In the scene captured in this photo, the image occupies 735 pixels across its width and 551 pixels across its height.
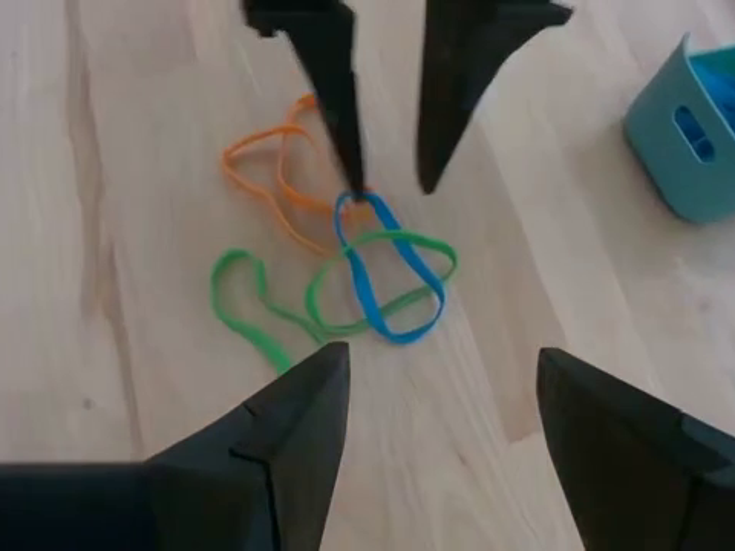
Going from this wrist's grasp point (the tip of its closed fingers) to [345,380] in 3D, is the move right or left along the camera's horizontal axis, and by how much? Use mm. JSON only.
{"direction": "left", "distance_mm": 23}

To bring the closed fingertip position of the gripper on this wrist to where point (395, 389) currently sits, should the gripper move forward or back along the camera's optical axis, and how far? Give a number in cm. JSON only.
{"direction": "forward", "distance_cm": 10.0}

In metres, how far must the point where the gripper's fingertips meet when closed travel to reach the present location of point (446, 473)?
0.113

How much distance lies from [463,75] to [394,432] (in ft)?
0.451

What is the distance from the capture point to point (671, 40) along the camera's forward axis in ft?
1.126

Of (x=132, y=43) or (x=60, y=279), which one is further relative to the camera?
(x=132, y=43)

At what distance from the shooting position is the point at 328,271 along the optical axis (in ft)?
0.719

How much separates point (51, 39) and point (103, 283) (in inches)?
4.63

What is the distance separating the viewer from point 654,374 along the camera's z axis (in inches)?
9.49

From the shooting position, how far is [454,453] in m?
0.204

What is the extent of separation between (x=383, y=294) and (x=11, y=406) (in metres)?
0.140

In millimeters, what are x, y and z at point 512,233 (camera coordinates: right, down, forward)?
(75, -22, 250)

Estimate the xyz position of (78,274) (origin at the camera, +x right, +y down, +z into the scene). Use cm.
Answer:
(-10.9, 0.0, 19.5)

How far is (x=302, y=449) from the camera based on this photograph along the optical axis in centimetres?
7.0

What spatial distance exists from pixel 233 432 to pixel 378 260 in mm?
165

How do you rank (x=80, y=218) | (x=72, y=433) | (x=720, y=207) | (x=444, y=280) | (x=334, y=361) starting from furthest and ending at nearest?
(x=720, y=207)
(x=444, y=280)
(x=80, y=218)
(x=72, y=433)
(x=334, y=361)

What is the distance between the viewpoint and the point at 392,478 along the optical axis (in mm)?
195

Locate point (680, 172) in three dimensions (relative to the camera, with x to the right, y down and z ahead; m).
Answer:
(0.175, -0.058, 0.263)

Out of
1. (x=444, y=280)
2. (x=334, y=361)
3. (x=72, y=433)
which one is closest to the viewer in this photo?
(x=334, y=361)

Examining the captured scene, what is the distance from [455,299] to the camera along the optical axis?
229 millimetres

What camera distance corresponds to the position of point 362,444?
197mm

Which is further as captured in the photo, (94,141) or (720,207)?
(720,207)

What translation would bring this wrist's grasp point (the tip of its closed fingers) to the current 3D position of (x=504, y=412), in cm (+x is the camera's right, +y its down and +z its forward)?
(4.2, 4.2, 10.7)

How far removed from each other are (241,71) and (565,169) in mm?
180

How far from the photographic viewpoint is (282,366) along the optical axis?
0.655 feet

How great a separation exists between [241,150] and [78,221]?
0.072 m

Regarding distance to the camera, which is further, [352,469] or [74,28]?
[74,28]
